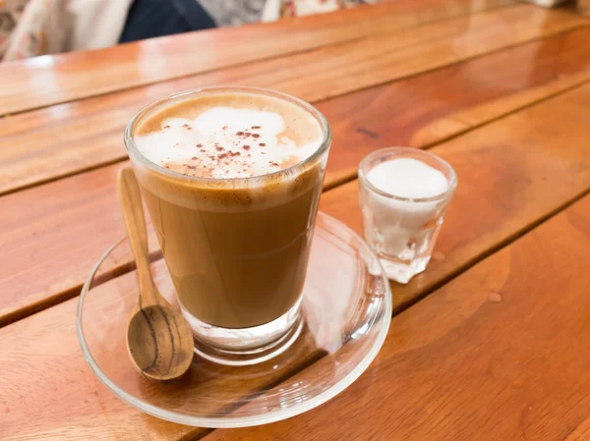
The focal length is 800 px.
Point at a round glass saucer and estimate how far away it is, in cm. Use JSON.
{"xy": [263, 384], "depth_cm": 33.7}
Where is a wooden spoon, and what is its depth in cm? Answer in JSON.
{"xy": [152, 308], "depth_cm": 35.8}
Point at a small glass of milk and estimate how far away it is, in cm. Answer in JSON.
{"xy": [404, 206], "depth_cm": 38.7}
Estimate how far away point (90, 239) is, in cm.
40.9
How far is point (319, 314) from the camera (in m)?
0.379
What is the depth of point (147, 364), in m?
0.334
